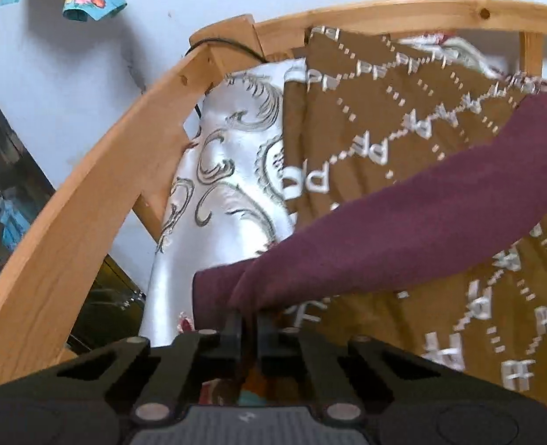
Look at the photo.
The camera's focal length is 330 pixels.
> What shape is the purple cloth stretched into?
It is stretched into a long, narrow strip.
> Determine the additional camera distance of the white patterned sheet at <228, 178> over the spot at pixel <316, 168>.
3.9cm.
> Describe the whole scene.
A dark gripper at the bottom is at one end of a purple cloth that stretches toward the right. Behind it, patterned fabric in shiny white and brown is draped against a light wooden frame.
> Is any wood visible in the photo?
Yes, there are wooden beams in view.
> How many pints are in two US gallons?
16 pints
